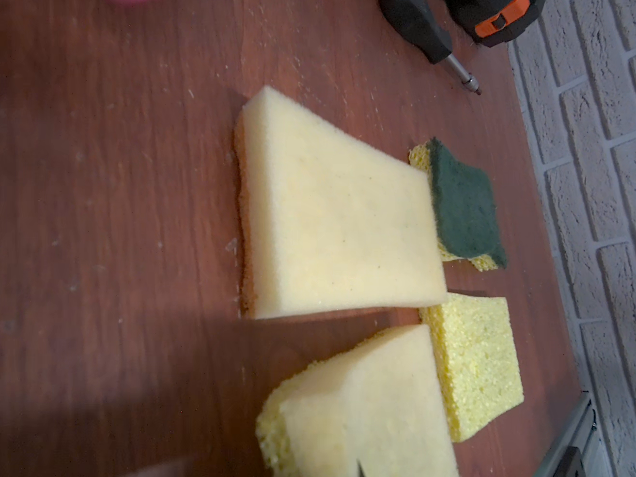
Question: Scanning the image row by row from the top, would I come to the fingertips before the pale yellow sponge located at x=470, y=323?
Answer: No.

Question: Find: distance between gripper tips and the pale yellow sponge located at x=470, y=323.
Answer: 0.144 m.

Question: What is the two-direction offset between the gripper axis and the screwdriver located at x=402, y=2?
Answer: 0.054 m right, 0.140 m up.

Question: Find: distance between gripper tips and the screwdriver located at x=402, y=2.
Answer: 0.266 m.

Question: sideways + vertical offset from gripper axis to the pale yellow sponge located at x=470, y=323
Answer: 0.091 m right, 0.033 m down.

